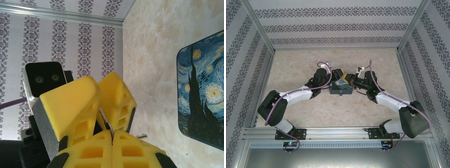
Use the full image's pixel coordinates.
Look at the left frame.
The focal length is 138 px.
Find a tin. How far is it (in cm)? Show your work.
Pixel: (203, 97)
Opposite edges: (200, 40), (200, 141)
Span in the image = 141 − 40 = 101 px
Physical span ≈ 12.8 cm
Distance = focal length × physical span / span in the image = 138 × 12.8 / 101 = 17.5 cm
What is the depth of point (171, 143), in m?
0.339
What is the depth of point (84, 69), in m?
0.748
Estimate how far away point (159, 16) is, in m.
0.400
